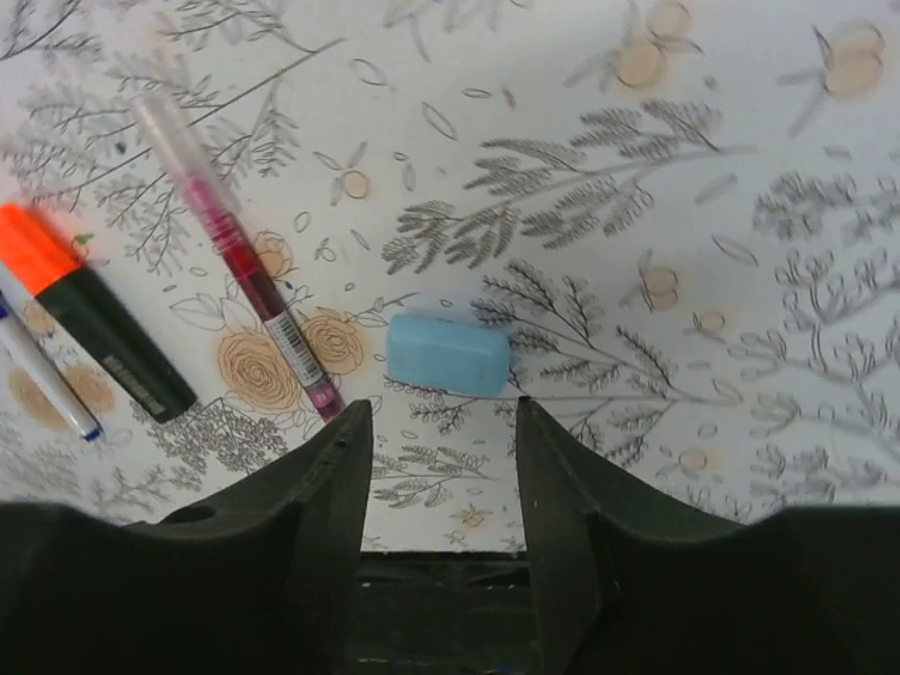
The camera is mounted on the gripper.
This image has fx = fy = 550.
**How much left-right adjustment before the fingers are lined up with the light blue pen @ (17, 341)? Tell me briefly.**
21 centimetres left, more or less.

**please estimate depth for the orange cap
Tell me briefly.**
21 centimetres, roughly.

**What's the forward offset of the light blue pen @ (17, 341) from the fingertips along the tool axis? Tell me briefly.**
It's 9 centimetres.

**quick check: the orange cap left or right of the tool tip
Tell me briefly.**
Left, no doubt.

